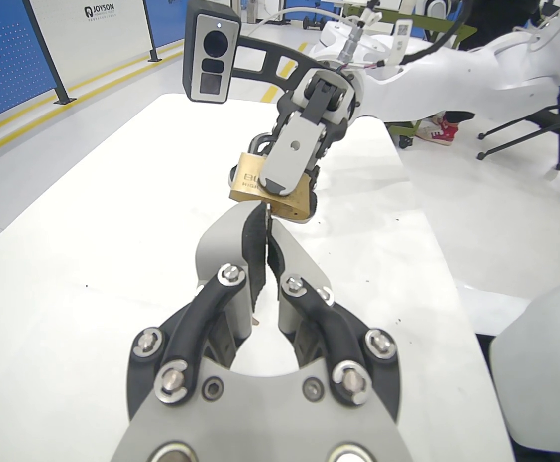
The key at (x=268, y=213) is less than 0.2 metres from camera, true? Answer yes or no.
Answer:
yes
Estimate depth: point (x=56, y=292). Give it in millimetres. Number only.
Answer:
235
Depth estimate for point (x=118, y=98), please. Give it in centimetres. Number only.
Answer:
200.8
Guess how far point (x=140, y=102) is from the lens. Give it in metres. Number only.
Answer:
2.007
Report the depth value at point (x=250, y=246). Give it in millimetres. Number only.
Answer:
104
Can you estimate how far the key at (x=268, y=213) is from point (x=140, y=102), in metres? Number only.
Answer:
2.535
